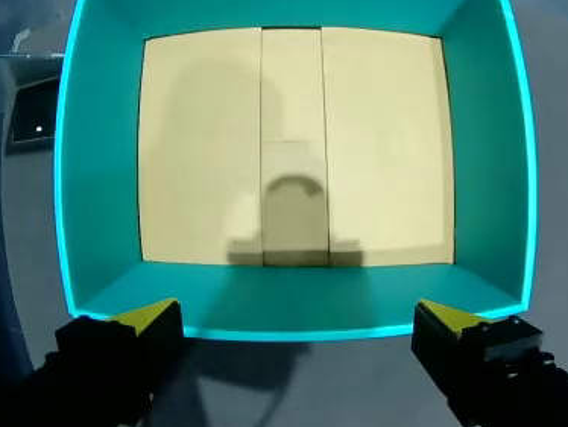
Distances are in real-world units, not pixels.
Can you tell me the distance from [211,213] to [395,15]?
288 mm

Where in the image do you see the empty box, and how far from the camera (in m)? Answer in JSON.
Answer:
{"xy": [292, 298], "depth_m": 0.258}

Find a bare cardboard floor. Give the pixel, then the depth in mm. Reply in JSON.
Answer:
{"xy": [292, 146], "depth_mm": 326}

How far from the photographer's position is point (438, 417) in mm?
354

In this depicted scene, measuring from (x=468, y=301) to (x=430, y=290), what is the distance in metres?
0.038

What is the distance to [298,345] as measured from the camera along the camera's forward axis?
35.4 cm

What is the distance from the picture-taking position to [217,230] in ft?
1.106

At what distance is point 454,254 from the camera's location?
32.6 cm

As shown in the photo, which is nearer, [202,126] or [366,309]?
[366,309]

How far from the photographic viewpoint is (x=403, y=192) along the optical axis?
325mm

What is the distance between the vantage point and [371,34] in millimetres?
310

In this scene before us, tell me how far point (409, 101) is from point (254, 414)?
1.411 ft

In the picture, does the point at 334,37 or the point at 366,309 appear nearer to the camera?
the point at 366,309

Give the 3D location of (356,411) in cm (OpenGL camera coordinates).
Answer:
(8.8, -26.2, -35.9)

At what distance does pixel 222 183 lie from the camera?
1.091 ft

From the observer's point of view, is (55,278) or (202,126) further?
(55,278)

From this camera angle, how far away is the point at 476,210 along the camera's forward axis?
0.278 metres

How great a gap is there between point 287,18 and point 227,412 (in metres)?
0.485

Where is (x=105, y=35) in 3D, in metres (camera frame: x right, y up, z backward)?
(-0.178, 0.167, -0.243)
